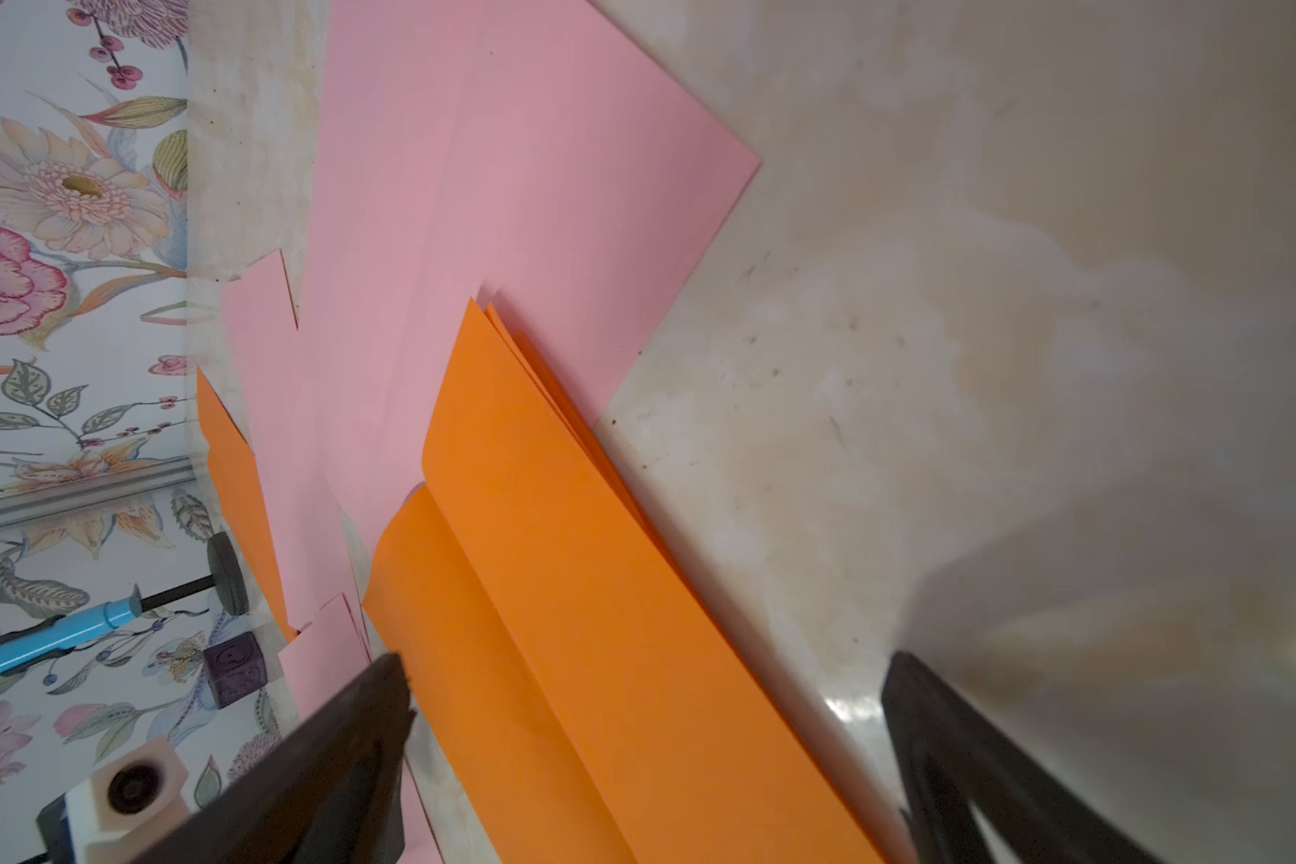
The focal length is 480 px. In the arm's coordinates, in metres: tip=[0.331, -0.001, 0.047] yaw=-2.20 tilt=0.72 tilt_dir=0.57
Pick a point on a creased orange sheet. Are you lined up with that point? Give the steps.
Creased orange sheet: at (647, 703)
Going straight down, the gripper lands at: (740, 600)
Error right in the picture ≈ -0.026 m
Error up in the picture ≈ -0.040 m
Picture right, in the arm's axes = (cos(yaw), sin(yaw)) = (cos(-2.20), sin(-2.20)) = (-0.589, -0.808)
Picture up, in the arm's axes = (-sin(yaw), cos(yaw)) = (0.808, -0.589)
Move = error right × picture right + error up × picture up = -0.026 × (-0.589, -0.808) + (-0.040) × (0.808, -0.589) = (-0.017, 0.045) m
New position = tip + move = (0.331, -0.001) + (-0.017, 0.045) = (0.314, 0.044) m
Length of the move = √((-0.017)² + 0.045²) = 0.048 m
Lined up (within 0.02 m)? 0.048 ≥ 0.02, so no
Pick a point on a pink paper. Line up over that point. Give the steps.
Pink paper: at (527, 169)
Going straight down, the gripper lands at: (740, 600)
Error right in the picture ≈ -0.075 m
Error up in the picture ≈ 0.105 m
Picture right, in the arm's axes = (cos(yaw), sin(yaw)) = (cos(-2.20), sin(-2.20)) = (-0.589, -0.808)
Picture up, in the arm's axes = (-sin(yaw), cos(yaw)) = (0.808, -0.589)
Move = error right × picture right + error up × picture up = -0.075 × (-0.589, -0.808) + 0.105 × (0.808, -0.589) = (0.129, -0.001) m
New position = tip + move = (0.331, -0.001) + (0.129, -0.001) = (0.460, -0.002) m
Length of the move = √(0.129² + (-0.001)²) = 0.129 m
Lined up already (within 0.02 m)? 0.129 ≥ 0.02, so no
